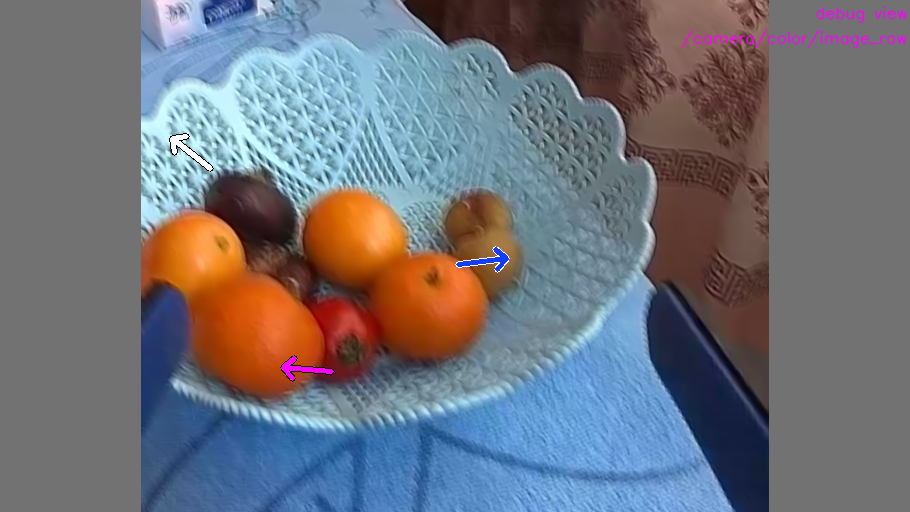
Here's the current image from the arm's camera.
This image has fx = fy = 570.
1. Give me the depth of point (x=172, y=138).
Around 232 mm.
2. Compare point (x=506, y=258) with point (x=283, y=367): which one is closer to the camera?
Point (x=283, y=367) is closer.
